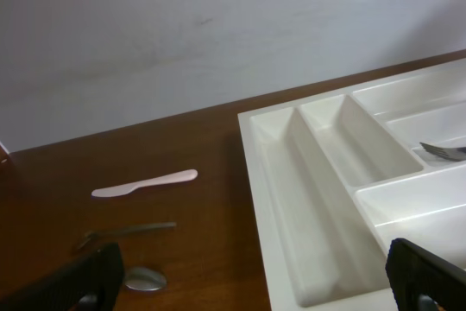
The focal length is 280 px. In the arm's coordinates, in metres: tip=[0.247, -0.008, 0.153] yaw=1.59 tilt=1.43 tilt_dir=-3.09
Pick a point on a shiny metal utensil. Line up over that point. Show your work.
Shiny metal utensil: at (449, 155)
Spot straight below the gripper: below the image
Gap right in the image: about 0.207 m
Gap up in the image: about 0.221 m
Image right, in the arm's axes = (cos(yaw), sin(yaw)) = (cos(1.59), sin(1.59)) = (-0.019, 1.000)
Image up, in the arm's axes = (-sin(yaw), cos(yaw)) = (-1.000, -0.019)
Move = gap right * image right + gap up * image up = 0.207 * (-0.019, 1.000) + 0.221 * (-1.000, -0.019) = (-0.225, 0.203) m
Goal = tip + move = (0.247, -0.008) + (-0.225, 0.203) = (0.022, 0.195) m
Distance to move = sqrt((-0.225)^2 + 0.203^2) = 0.303 m
Lined up before the move (within 0.02 m)? 0.303 >= 0.02, so no
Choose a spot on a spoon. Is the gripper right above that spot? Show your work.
Spoon: at (144, 280)
Spot straight below the gripper: below the image
Gap right in the image: about -0.145 m
Gap up in the image: about 0.100 m
Image right, in the arm's axes = (cos(yaw), sin(yaw)) = (cos(1.59), sin(1.59)) = (-0.019, 1.000)
Image up, in the arm's axes = (-sin(yaw), cos(yaw)) = (-1.000, -0.019)
Move = gap right * image right + gap up * image up = -0.145 * (-0.019, 1.000) + 0.100 * (-1.000, -0.019) = (-0.097, -0.147) m
Goal = tip + move = (0.247, -0.008) + (-0.097, -0.147) = (0.150, -0.155) m
Distance to move = sqrt((-0.097)^2 + (-0.147)^2) = 0.176 m
Lined up (within 0.02 m)? 0.176 >= 0.02, so no
